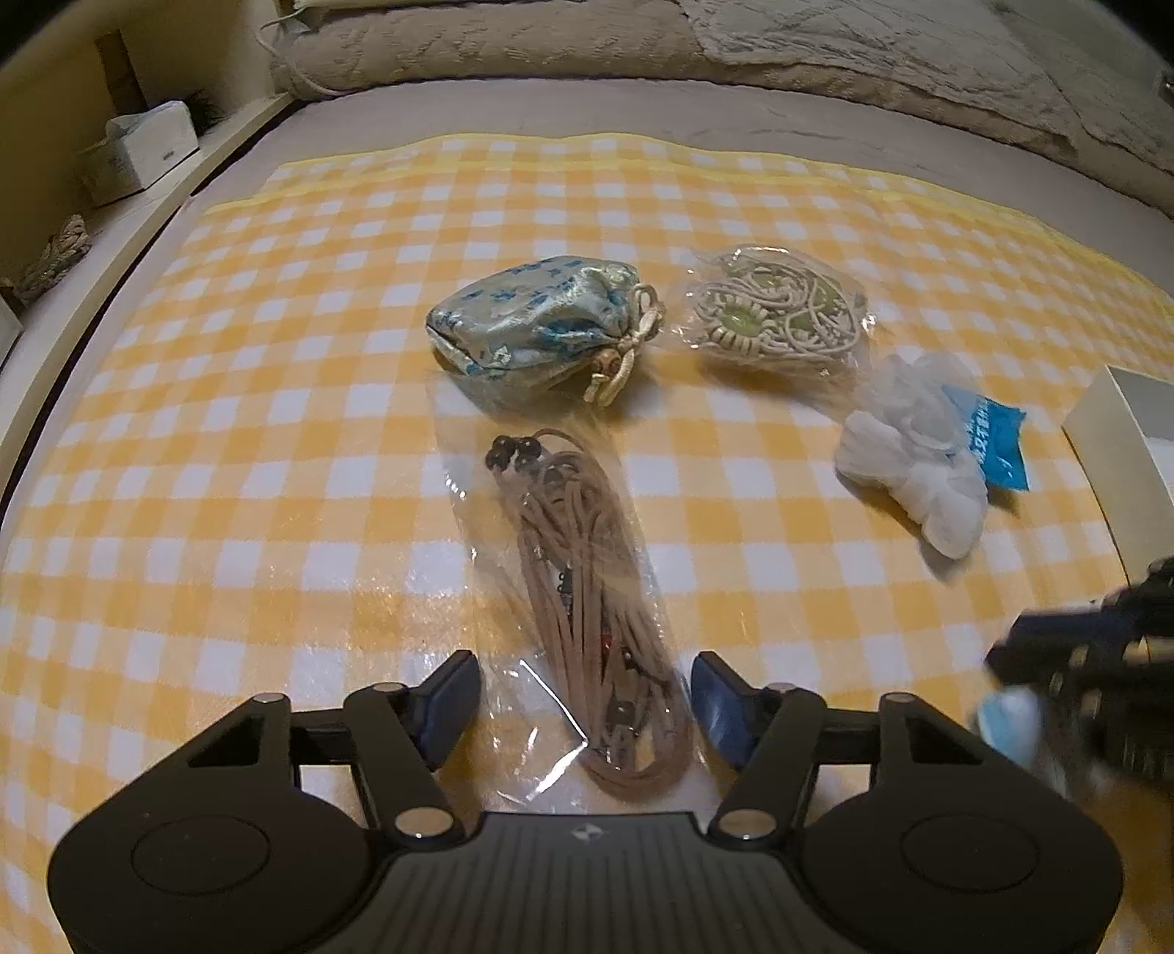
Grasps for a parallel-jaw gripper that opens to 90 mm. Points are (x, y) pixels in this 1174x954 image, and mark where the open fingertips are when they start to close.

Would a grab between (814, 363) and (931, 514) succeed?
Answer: No

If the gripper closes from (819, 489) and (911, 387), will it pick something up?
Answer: Yes

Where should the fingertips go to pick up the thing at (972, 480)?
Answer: [[835, 402], [988, 547]]

